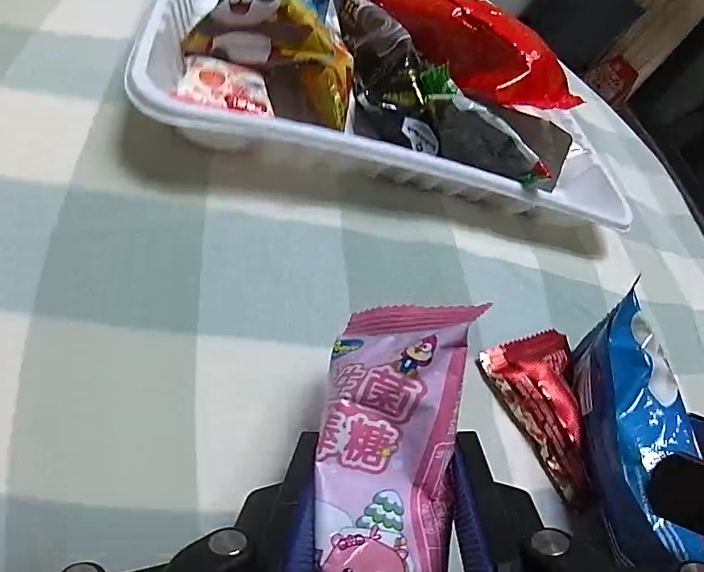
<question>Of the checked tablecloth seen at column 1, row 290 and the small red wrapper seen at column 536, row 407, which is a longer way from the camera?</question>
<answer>the small red wrapper</answer>
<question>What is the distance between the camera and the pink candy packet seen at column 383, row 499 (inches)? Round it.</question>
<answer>4 in</answer>
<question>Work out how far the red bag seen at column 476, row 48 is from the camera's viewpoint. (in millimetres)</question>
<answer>239 mm</answer>
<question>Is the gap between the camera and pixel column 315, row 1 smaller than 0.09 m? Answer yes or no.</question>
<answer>no</answer>
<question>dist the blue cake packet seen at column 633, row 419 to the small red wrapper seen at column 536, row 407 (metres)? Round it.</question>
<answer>0.04 m</answer>
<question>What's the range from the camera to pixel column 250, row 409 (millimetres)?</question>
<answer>141 mm</answer>
